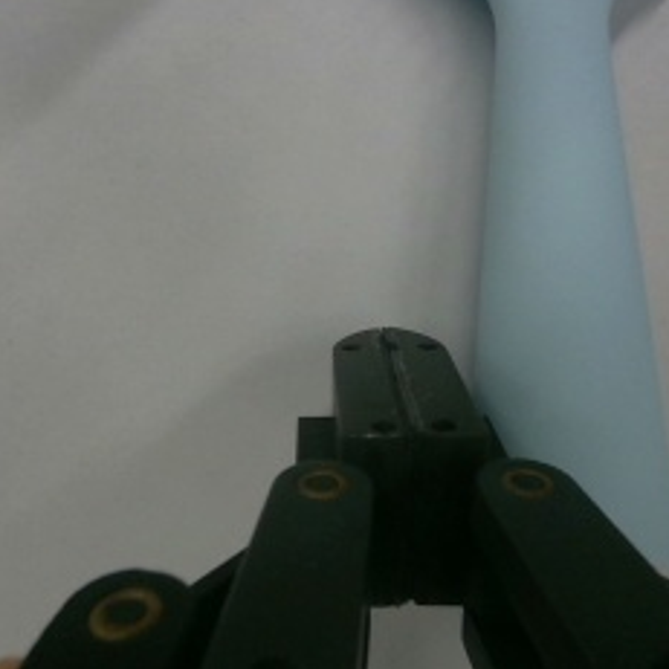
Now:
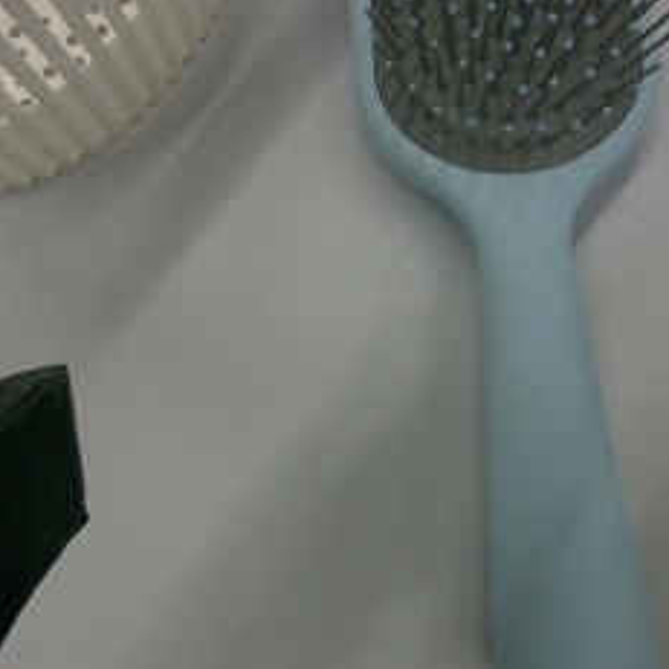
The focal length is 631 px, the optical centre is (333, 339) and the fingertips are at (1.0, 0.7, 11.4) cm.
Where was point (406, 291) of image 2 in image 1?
[410, 87]
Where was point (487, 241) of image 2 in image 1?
[511, 10]
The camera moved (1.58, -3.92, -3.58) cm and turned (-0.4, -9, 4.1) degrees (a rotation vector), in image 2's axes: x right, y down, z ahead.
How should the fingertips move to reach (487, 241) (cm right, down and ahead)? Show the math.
Same point in image 1: (511, 10)
Lens distortion: small
Corrected for the turn = (511, 10) rotated by (0.4, 9, -4.1) degrees = (598, -31)
Parallax in y = -31 - 241 = -272 px
Pixels from centre = -31 - 339 = -370 px
Depth = (focal length · move down - pixels from centre · move ahead) / parallax = (631 · (-3.92) - (-370) · (-3.58)) / (-272) = (-2473.52 - 1324.6) / (-272) = -3798.12 / (-272) = 14.0 cm
Right of the camera = (x - centre x) · depth / focal length = (487 - 333) · 14.0 / 631 = 3.4 cm
Down from the camera = (y - centre y) · depth / focal length = (241 - 339) · 14.0 / 631 = -2.2 cm
From the fingertips = (right, down, depth) - fingertips = (3.4, -2.2, 14.0) - (1.0, 0.7, 11.4) = (2.4, -2.9, 2.6) cm
Between the fingers? no
